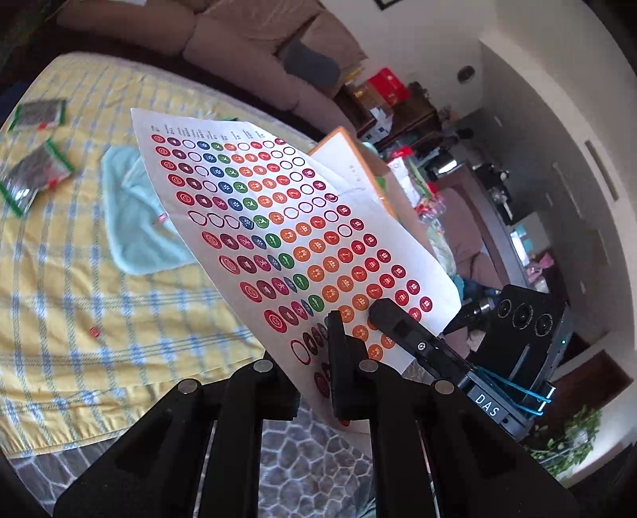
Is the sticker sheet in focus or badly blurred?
Mostly in focus

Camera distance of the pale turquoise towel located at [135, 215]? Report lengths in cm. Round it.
approx. 21 cm

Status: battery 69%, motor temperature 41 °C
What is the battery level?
69%

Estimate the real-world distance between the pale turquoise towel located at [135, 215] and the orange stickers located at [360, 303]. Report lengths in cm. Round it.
approx. 24 cm

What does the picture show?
A black gripper is at a white sheet of colourful round stickers, above a yellow and blue checked cloth in a cluttered room with a brown sofa.

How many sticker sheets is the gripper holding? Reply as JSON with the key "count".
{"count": 1}

